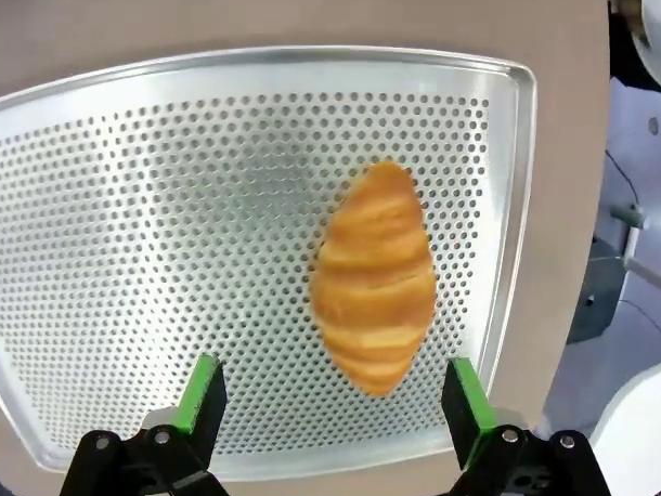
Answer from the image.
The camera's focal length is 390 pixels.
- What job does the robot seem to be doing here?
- It seems to be handling a baked pastry, perhaps picking it up or putting it down.
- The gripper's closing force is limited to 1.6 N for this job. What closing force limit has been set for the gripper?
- The gripper's closing force is limited to 1.6 N.
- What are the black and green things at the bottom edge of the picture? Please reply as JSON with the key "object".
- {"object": "gripper fingers"}
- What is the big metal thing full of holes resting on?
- The perforated metal tray is resting on a tan surface.
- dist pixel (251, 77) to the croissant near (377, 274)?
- 12.1 centimetres
